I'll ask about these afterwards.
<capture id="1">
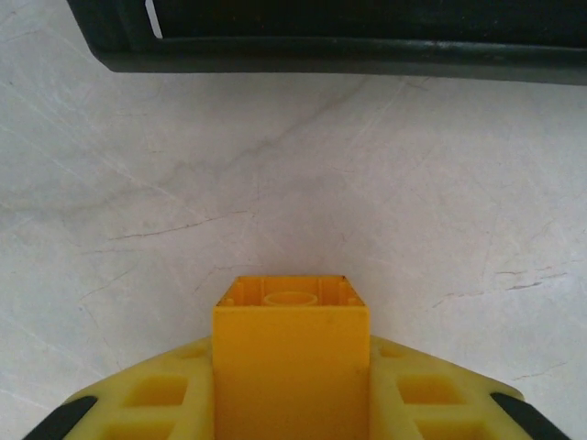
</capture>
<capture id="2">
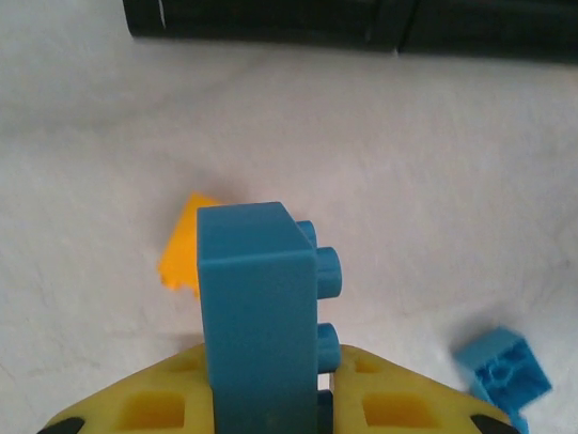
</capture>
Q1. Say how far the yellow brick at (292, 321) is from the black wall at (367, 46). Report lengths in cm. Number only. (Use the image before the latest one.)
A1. 5.8

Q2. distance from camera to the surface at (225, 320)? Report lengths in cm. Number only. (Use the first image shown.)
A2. 7.0

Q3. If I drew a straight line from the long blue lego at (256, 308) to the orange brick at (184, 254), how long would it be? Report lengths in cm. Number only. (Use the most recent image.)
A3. 12.0

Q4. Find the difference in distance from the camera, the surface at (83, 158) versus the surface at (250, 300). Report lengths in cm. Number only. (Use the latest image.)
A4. 13.7

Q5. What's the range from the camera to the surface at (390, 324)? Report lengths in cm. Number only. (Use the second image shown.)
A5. 22.4

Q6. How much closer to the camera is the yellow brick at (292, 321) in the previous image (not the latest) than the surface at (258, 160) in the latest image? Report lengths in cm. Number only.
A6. 14.4

